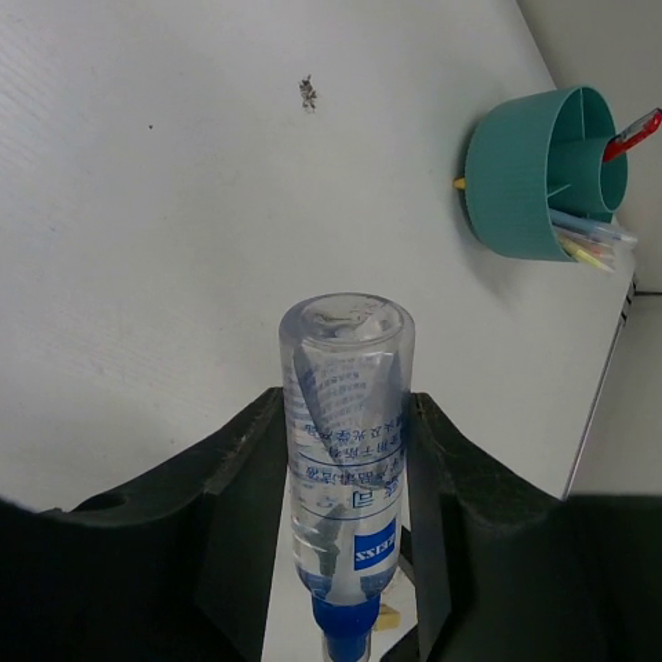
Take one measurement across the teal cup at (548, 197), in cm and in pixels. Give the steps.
True size ≈ 13.9 cm
Opposite edges: (532, 96), (559, 260)
Size in pixels = √((559 − 532)² + (260 − 96)²) = 166 px
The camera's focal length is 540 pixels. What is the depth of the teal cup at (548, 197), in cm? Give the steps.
Distance from the camera = focal length × true size ÷ size in pixels = 540 × 13.9 ÷ 166 = 45.2 cm
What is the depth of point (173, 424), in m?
0.322
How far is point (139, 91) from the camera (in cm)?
28.6
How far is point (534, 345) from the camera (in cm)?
63.2
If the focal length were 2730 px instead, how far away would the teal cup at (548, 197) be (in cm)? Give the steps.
Distance from the camera = focal length × true size ÷ size in pixels = 2730 × 13.9 ÷ 166 = 228.6 cm
